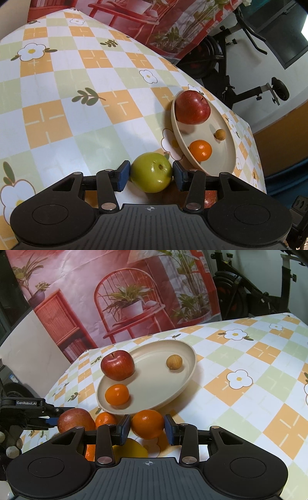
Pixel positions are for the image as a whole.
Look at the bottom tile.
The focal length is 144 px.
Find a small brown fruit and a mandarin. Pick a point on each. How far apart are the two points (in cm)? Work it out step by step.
Small brown fruit: pixel (174, 362), depth ~ 24.5 cm
Mandarin: pixel (117, 394), depth ~ 23.3 cm
Gap across the image ~ 11.1 cm
Depth gap = 24.5 - 23.3 = 1.2 cm
Straight-line distance = sqrt(gap across the image**2 + depth gap**2) = sqrt(11.1**2 + 1.2**2) = 11.2 cm
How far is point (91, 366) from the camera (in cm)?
46.5
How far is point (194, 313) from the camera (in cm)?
97.4
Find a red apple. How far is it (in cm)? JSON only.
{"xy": [118, 365], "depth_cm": 26.7}
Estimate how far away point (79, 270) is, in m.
0.572
